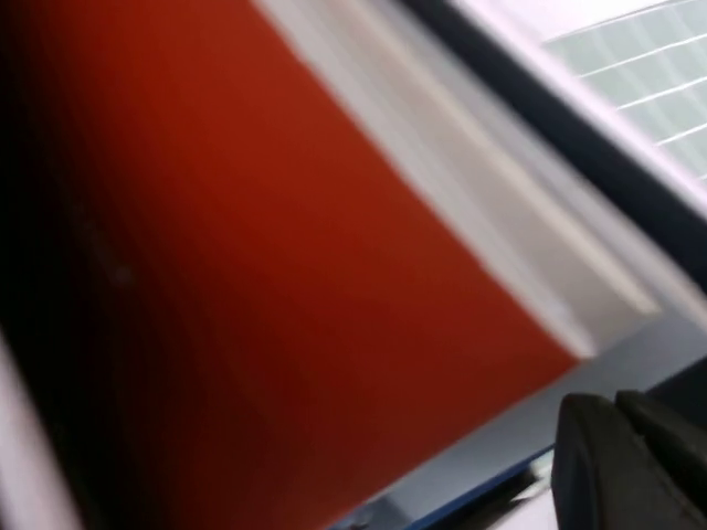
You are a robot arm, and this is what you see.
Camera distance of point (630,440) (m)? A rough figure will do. 0.09
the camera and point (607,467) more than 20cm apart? No.
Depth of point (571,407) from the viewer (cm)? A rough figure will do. 11
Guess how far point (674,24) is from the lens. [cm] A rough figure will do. 67
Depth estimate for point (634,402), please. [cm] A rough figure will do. 11
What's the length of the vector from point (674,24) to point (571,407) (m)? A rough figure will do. 0.69
